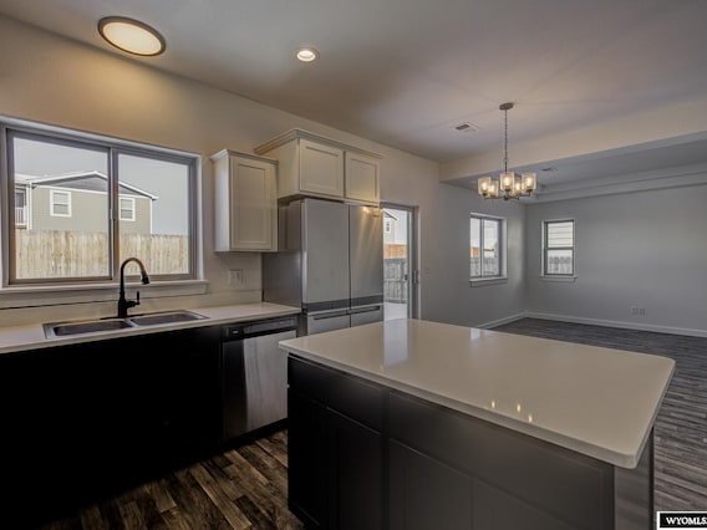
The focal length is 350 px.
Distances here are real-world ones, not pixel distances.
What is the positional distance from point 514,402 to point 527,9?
2208mm

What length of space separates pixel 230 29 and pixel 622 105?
11.5 ft

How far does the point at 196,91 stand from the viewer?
2.79 metres

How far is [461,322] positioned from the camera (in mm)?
5668

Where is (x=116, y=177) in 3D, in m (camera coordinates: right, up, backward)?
(-1.74, 0.64, -2.49)

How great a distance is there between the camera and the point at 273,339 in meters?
2.58

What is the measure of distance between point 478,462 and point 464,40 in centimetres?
246

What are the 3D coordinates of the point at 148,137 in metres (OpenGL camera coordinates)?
(-1.53, 0.95, -2.55)

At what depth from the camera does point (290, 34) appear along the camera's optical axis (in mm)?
2231

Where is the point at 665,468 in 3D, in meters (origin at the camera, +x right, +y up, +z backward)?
(1.90, -1.24, -2.22)

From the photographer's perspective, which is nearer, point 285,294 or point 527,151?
point 285,294

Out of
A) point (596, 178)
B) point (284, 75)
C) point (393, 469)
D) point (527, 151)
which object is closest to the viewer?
point (393, 469)

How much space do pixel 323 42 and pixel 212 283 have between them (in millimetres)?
1983

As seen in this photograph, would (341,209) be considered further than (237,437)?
Yes

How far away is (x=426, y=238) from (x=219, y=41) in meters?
3.54

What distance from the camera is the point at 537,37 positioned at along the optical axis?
2.32 m

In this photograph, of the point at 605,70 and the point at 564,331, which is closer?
the point at 605,70

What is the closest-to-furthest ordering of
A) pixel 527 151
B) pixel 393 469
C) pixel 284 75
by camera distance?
pixel 393 469 < pixel 284 75 < pixel 527 151

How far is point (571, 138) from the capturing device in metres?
4.06

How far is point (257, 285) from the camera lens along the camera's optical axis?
3.16 metres

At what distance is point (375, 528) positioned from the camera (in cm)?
130

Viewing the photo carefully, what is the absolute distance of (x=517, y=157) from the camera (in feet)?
14.7

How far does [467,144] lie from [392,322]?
10.5ft
